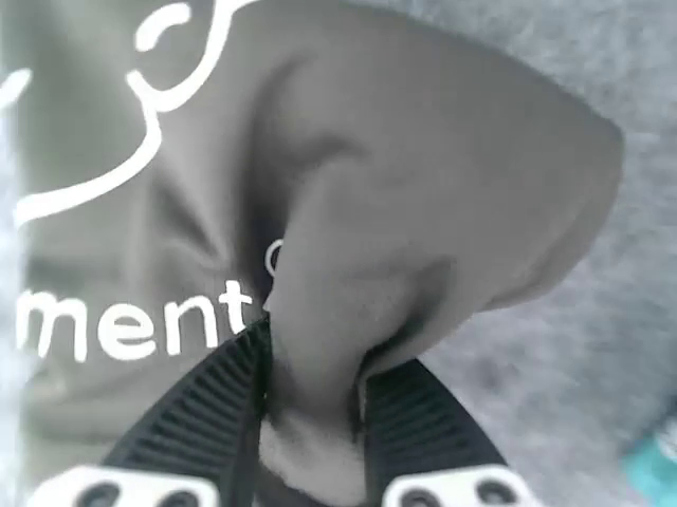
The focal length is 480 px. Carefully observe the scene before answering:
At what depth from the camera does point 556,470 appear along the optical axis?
17.8 cm

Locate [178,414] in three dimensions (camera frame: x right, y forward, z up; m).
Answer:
(-0.033, 0.092, -0.031)

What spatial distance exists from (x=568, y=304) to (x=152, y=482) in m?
0.125

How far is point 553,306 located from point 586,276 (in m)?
0.013

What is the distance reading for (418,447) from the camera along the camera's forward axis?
8.6 cm

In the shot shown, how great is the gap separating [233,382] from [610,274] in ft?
0.371

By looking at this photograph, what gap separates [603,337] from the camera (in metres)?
0.153

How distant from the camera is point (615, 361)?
157mm

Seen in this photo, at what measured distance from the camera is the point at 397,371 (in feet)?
0.359

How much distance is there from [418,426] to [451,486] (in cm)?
1.8

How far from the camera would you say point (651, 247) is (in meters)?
0.139

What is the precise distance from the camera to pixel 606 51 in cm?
11.7

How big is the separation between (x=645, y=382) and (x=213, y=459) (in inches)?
5.74

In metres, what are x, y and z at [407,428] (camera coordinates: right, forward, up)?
(0.011, 0.091, -0.033)

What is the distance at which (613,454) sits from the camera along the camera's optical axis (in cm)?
17.4

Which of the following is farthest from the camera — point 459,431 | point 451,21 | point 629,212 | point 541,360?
point 541,360

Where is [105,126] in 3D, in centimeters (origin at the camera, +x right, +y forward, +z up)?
(-6.8, 13.3, 3.6)

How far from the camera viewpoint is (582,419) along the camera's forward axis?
16.8 centimetres

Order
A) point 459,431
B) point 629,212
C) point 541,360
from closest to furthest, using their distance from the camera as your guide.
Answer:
point 459,431 → point 629,212 → point 541,360

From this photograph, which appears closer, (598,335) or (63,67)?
(63,67)

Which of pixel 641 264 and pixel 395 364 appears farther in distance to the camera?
pixel 641 264

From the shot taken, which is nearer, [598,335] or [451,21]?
[451,21]

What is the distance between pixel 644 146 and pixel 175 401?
5.14 inches
